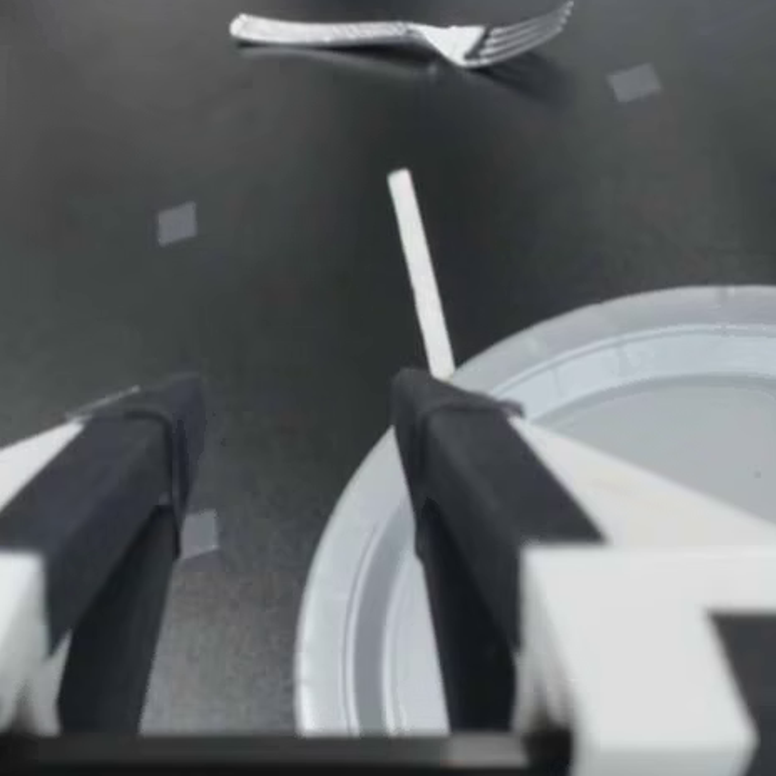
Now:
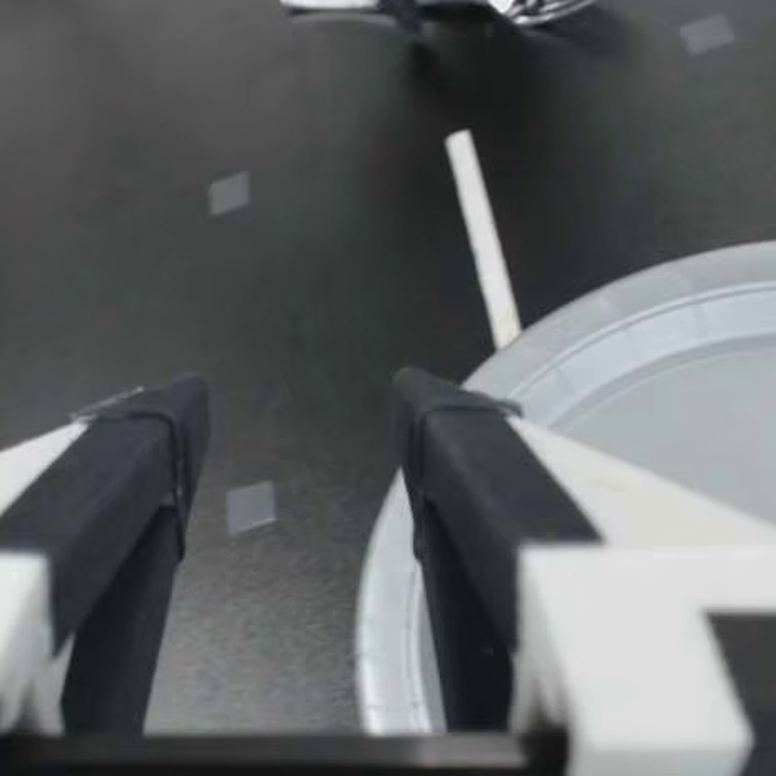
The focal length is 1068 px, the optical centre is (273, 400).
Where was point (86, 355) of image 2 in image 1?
[34, 381]
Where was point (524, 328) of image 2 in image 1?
[458, 366]
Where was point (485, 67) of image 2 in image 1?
[425, 107]
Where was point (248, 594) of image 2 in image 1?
[191, 620]
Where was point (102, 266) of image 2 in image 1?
[51, 293]
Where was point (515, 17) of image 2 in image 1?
[456, 59]
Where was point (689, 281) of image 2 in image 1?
[614, 323]
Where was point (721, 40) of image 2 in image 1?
[648, 90]
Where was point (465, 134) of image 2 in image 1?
[405, 174]
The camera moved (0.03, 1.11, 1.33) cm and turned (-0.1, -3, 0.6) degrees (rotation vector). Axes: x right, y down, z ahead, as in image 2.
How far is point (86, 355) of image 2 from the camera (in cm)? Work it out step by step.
Same point in image 1: (34, 381)
Lens distortion: small
Without the rotation = (34, 381) rotated by (0.1, 3, -0.6) degrees = (92, 382)
Shift in y = 382 - 355 = 27 px
Pixels from centre = 382 - 400 = -18 px
Depth = (focal length * move down - pixels from centre * move ahead) / shift = (1068 * 1.11 - (-18) * 1.33) / 27 = (1185.48 - (-23.94)) / 27 = 1209.42 / 27 = 44.8 cm
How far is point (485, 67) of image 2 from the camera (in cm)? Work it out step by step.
Same point in image 1: (425, 107)
Lens distortion: small
Without the rotation = (425, 107) rotated by (0.1, 3, -0.6) degrees = (479, 101)
Shift in y = 101 - 67 = 34 px
Pixels from centre = 101 - 400 = -299 px
Depth = (focal length * move down - pixels from centre * move ahead) / shift = (1068 * 1.11 - (-299) * 1.33) / 34 = (1185.48 - (-397.67)) / 34 = 1583.15 / 34 = 46.6 cm
